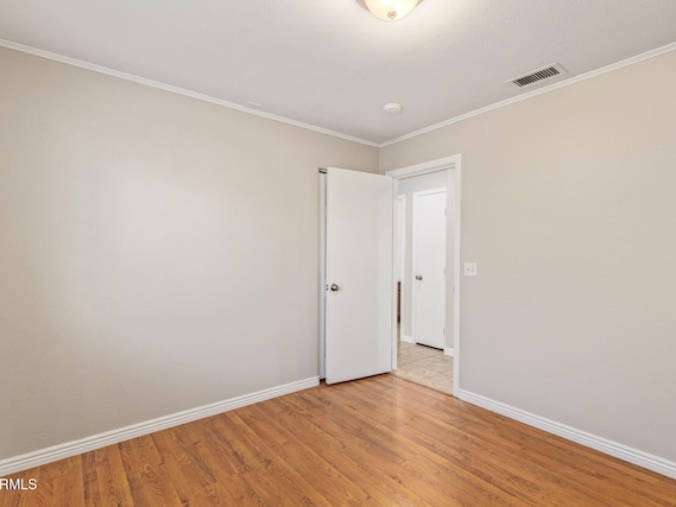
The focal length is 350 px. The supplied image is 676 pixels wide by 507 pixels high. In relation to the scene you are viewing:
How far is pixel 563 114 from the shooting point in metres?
2.51

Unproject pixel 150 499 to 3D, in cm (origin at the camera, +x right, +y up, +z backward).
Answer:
(-100, -131, -185)

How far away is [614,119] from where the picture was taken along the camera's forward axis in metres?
2.29

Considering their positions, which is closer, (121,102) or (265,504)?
(265,504)

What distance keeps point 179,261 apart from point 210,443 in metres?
1.31

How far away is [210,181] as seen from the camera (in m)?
2.78

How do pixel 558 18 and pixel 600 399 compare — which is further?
pixel 600 399

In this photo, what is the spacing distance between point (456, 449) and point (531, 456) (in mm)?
458

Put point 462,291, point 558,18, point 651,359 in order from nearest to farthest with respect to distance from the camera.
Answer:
point 558,18, point 651,359, point 462,291

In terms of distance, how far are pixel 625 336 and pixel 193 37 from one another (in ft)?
10.5

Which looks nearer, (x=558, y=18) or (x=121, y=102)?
(x=558, y=18)

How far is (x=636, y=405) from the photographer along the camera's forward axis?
221cm

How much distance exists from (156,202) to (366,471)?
229 centimetres

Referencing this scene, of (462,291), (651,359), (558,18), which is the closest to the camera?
(558,18)

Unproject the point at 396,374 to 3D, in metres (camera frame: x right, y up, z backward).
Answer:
(0.63, -1.32, -3.81)

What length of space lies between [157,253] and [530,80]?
2937 mm

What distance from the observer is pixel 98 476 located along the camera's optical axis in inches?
79.6

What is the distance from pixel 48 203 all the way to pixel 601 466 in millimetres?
3778

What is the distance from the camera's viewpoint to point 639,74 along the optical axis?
219cm

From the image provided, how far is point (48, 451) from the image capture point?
2135mm

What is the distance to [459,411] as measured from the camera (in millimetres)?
2913

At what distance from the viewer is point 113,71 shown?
2341 millimetres

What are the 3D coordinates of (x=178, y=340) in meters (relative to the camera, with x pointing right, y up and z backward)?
(-1.21, -0.66, -2.63)
